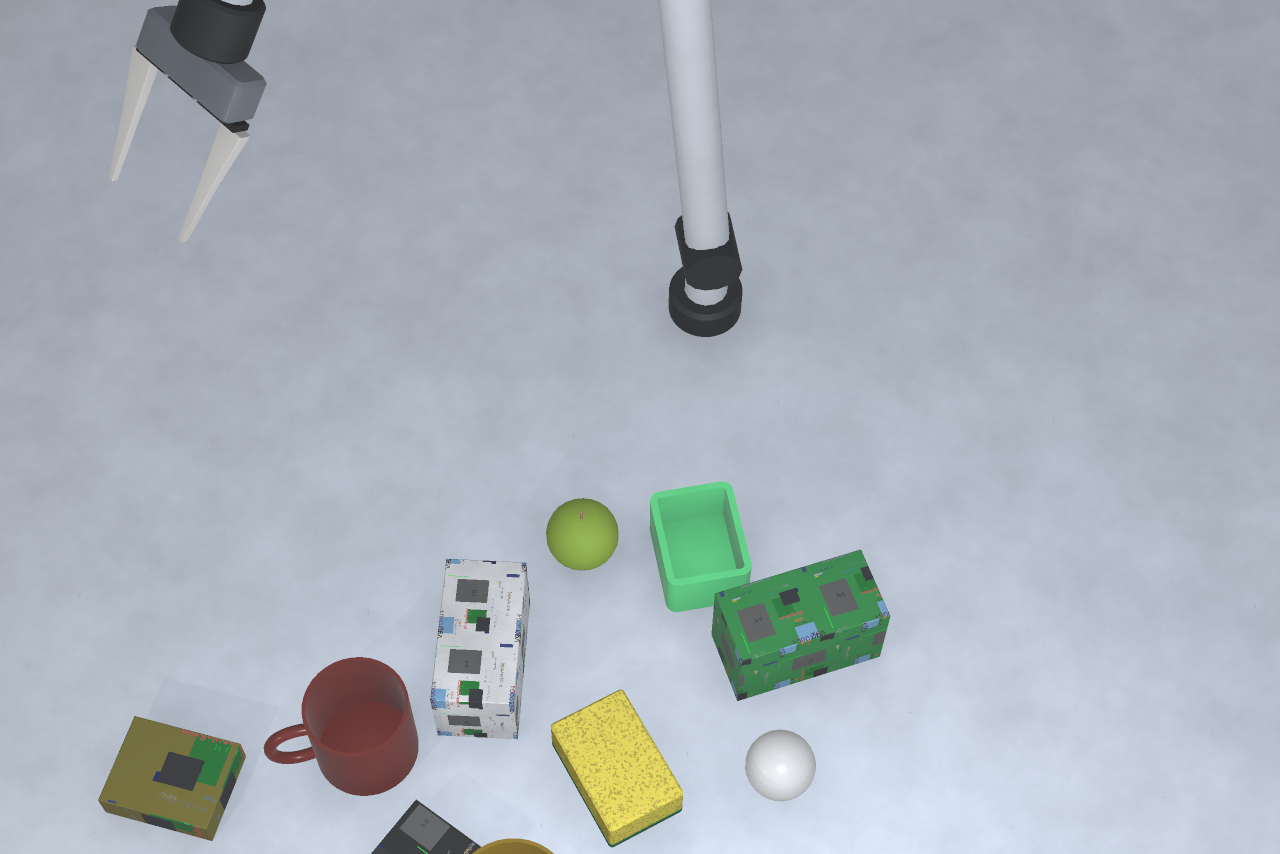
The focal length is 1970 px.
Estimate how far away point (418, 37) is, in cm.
201.9
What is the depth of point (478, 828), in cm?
158.2
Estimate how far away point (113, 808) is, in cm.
157.2
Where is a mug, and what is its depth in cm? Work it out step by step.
Position in the image: (354, 723)
Edge pixels: (328, 780), (379, 661)
Size in the image = √((379 - 328)² + (780 - 661)²) = 129 px
Actual size ≈ 10.4 cm
Distance from the camera = focal length · actual size / size in the image = 1970 · 10.4 / 129 = 158.8 cm
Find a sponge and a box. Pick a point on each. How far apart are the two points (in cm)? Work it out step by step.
Sponge: pixel (616, 768), depth ≈ 156.7 cm
Box: pixel (481, 649), depth ≈ 158.3 cm
Difference in the image plane ≈ 14.3 cm
Depth difference = 158.3 - 156.7 = 1.6 cm
Total distance = √(difference in the image plane² + depth difference²) = √(14.3² + 1.6²) = 14.4 cm
